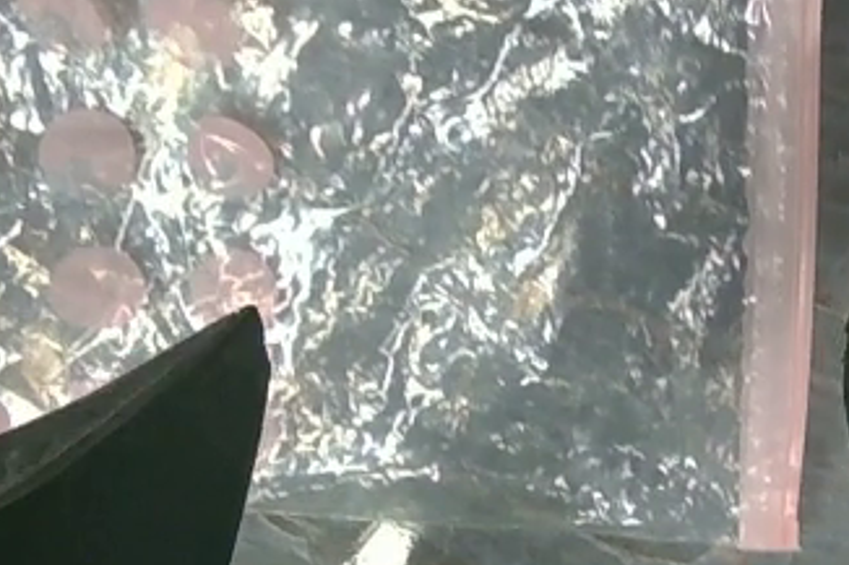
Question: So if I just push forward from here, do I pass within 1.4 in of the zipper at pixel (782, 68)? (Y/N)
Answer: N

Question: How much distance separates the camera from the zipper at pixel (782, 68) in inches? Tell me briefly.
Answer: Roughly 10.3 in.

